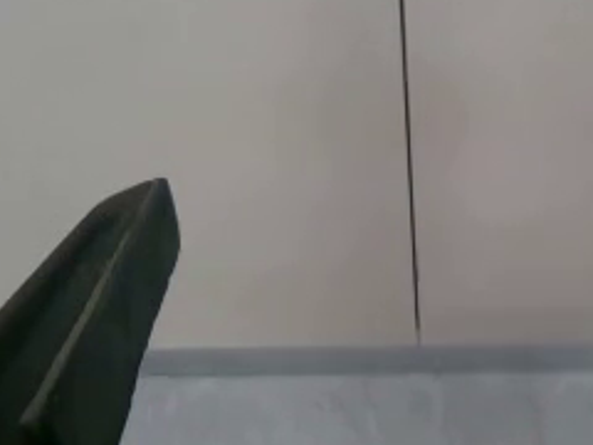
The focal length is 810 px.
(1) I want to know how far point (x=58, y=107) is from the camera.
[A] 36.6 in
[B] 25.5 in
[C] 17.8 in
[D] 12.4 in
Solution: [B]
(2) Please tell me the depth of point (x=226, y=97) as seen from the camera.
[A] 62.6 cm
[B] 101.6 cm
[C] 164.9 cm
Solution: [A]
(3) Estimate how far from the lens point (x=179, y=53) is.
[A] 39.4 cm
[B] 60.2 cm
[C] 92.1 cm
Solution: [B]
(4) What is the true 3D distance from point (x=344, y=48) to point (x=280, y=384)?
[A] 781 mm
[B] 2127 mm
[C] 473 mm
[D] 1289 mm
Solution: [C]
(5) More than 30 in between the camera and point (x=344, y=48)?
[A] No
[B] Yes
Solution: [A]
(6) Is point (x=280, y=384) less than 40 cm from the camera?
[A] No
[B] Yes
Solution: [A]
